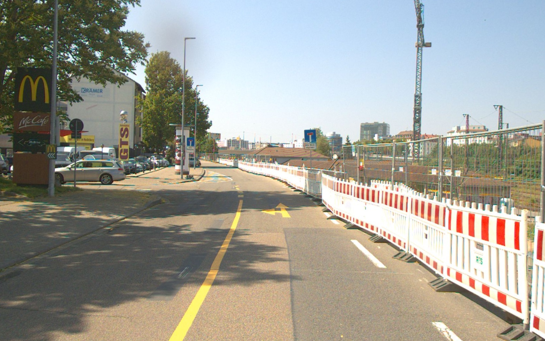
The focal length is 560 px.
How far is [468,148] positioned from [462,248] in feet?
6.89

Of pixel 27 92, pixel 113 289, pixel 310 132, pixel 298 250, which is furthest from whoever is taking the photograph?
pixel 310 132

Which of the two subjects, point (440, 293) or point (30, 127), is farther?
point (30, 127)

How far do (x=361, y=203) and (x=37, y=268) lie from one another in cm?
729

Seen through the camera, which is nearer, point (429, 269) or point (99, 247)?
point (429, 269)

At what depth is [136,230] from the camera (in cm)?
1317

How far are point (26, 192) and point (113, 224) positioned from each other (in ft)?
22.1

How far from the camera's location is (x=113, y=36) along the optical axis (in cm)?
2402

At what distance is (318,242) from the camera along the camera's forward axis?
1101 centimetres

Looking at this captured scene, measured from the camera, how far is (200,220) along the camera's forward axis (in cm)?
1537

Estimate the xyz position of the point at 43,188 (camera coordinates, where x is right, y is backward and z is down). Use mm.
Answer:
(-8620, -21343, 638)

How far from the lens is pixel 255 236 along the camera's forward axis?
1180 centimetres

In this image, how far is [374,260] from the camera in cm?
921

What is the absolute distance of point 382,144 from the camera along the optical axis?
1380 cm

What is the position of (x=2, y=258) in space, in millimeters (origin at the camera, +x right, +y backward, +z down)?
(-4228, -8896, 1317)

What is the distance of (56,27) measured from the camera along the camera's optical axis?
1998cm

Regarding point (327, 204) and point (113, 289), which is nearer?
point (113, 289)

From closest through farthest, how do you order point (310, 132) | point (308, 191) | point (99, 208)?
point (99, 208) < point (308, 191) < point (310, 132)

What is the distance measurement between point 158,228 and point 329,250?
508cm

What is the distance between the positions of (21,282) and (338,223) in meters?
8.71

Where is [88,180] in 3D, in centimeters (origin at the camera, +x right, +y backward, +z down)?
(-1104, -3391, 60)

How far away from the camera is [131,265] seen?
8.56 meters

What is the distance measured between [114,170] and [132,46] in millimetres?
11298
